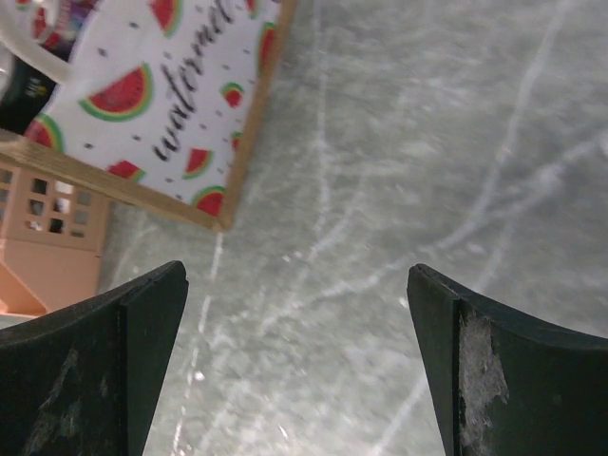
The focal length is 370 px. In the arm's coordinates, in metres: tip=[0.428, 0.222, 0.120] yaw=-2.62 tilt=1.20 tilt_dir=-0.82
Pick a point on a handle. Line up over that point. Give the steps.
Handle: pixel (22, 45)
Where the gripper would land: (390, 288)
Gap right in the picture ≈ -0.105 m
Gap up in the picture ≈ 0.098 m
Picture right, in the arm's axes = (cos(yaw), sin(yaw)) = (cos(-2.62), sin(-2.62)) = (-0.867, -0.498)
Picture up, in the arm's axes = (-sin(yaw), cos(yaw)) = (0.498, -0.867)
Move = gap right × picture right + gap up × picture up = -0.105 × (-0.867, -0.498) + 0.098 × (0.498, -0.867) = (0.140, -0.033) m
Goal = tip + move = (0.428, 0.222) + (0.140, -0.033) = (0.568, 0.189) m
Distance to move = √(0.140² + (-0.033)²) = 0.144 m
Already lined up (within 0.02 m)? 0.144 ≥ 0.02, so no
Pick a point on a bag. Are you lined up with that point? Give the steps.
Bag: pixel (150, 116)
Where the gripper would land: (390, 288)
Gap right in the picture ≈ -0.116 m
Gap up in the picture ≈ 0.103 m
Picture right, in the arm's axes = (cos(yaw), sin(yaw)) = (cos(-2.62), sin(-2.62)) = (-0.867, -0.498)
Picture up, in the arm's axes = (-sin(yaw), cos(yaw)) = (0.498, -0.867)
Move = gap right × picture right + gap up × picture up = -0.116 × (-0.867, -0.498) + 0.103 × (0.498, -0.867) = (0.152, -0.032) m
Goal = tip + move = (0.428, 0.222) + (0.152, -0.032) = (0.580, 0.190) m
Distance to move = √(0.152² + (-0.032)²) = 0.155 m
Lined up (within 0.02 m)? 0.155 ≥ 0.02, so no
